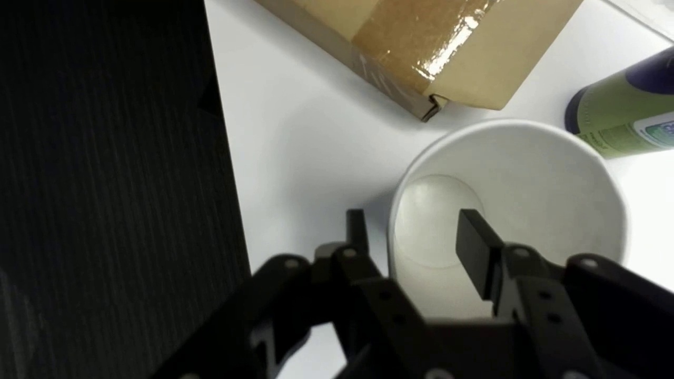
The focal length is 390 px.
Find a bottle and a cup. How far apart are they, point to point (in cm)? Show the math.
Bottle: pixel (626, 113), depth: about 20.9 cm
Cup: pixel (547, 173), depth: about 17.0 cm
Difference across the image: about 7.2 cm
Depth difference = 20.9 - 17.0 = 3.9 cm
Distance = sqrt(difference across the image^2 + depth difference^2) = sqrt(7.2^2 + 3.9^2) = 8.2 cm
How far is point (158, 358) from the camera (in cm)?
100.8
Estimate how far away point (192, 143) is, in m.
1.003
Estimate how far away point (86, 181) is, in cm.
100.6
